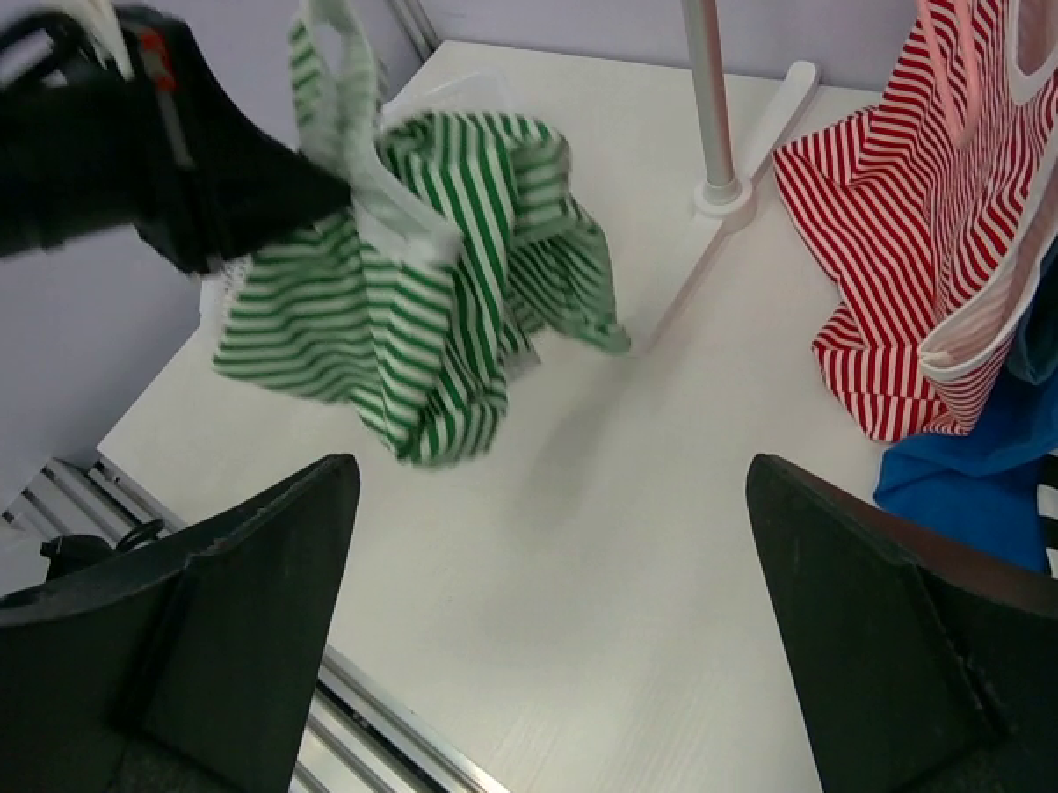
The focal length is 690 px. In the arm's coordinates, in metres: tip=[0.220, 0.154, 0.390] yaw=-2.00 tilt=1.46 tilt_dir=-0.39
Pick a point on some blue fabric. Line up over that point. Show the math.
Blue fabric: at (1046, 333)
Spot straight below the gripper: (736, 710)
Error right in the picture ~ 0.196 m
Error up in the picture ~ 0.148 m
Picture right, in the arm's axes = (cos(yaw), sin(yaw)) = (cos(-2.00), sin(-2.00)) = (-0.416, -0.909)
Picture up, in the arm's axes = (-sin(yaw), cos(yaw)) = (0.909, -0.416)
Move = error right * picture right + error up * picture up = 0.196 * (-0.416, -0.909) + 0.148 * (0.909, -0.416) = (0.053, -0.240) m
Target = tip + move = (0.220, 0.154) + (0.053, -0.240) = (0.273, -0.086) m
Distance to move = sqrt(0.053**2 + (-0.240)**2) = 0.246 m
Lined up before moving (within 0.02 m)? 0.246 >= 0.02, so no
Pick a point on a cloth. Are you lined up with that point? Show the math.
Cloth: at (921, 350)
Spot straight below the gripper: (736, 710)
Error right in the picture ~ 0.127 m
Error up in the picture ~ 0.128 m
Picture right, in the arm's axes = (cos(yaw), sin(yaw)) = (cos(-2.00), sin(-2.00)) = (-0.416, -0.909)
Picture up, in the arm's axes = (-sin(yaw), cos(yaw)) = (0.909, -0.416)
Move = error right * picture right + error up * picture up = 0.127 * (-0.416, -0.909) + 0.128 * (0.909, -0.416) = (0.064, -0.169) m
Target = tip + move = (0.220, 0.154) + (0.064, -0.169) = (0.284, -0.015) m
Distance to move = sqrt(0.064**2 + (-0.169)**2) = 0.181 m
Lined up (within 0.02 m)? 0.181 >= 0.02, so no
